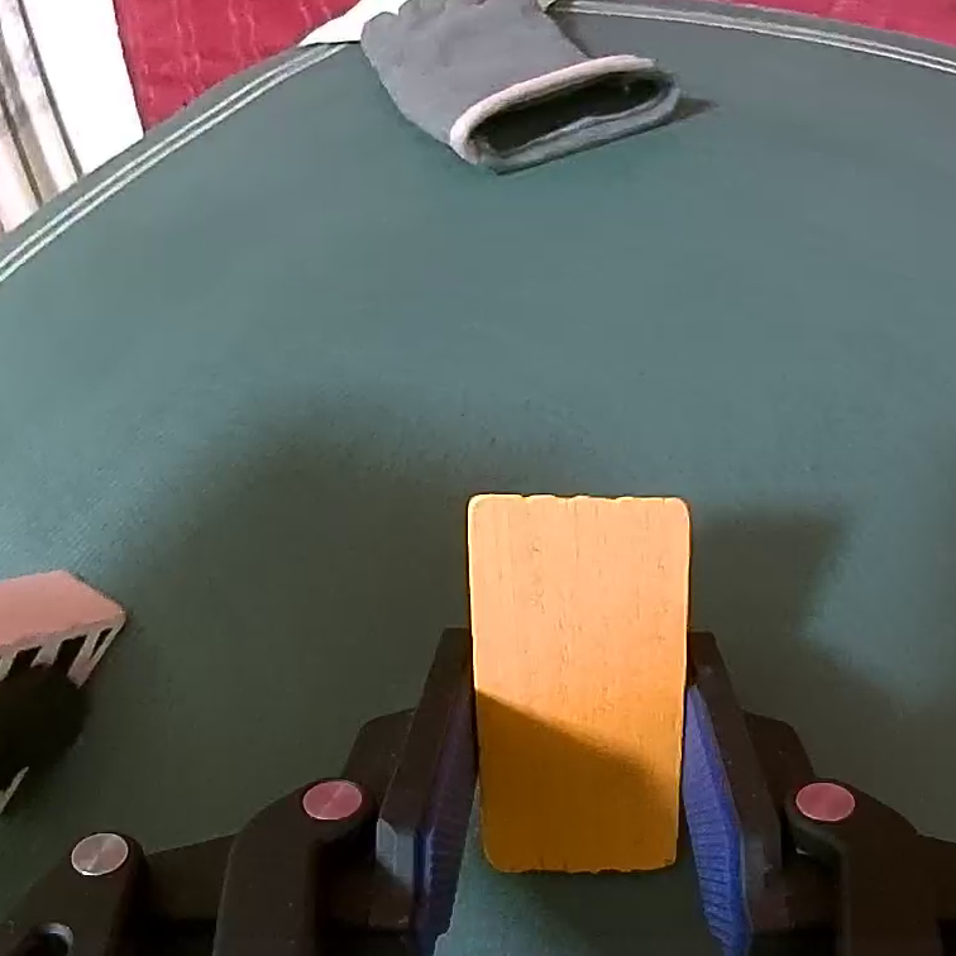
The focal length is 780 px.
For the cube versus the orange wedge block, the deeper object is the cube.
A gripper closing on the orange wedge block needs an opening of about three centimetres.
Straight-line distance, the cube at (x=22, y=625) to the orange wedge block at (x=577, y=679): twelve centimetres.
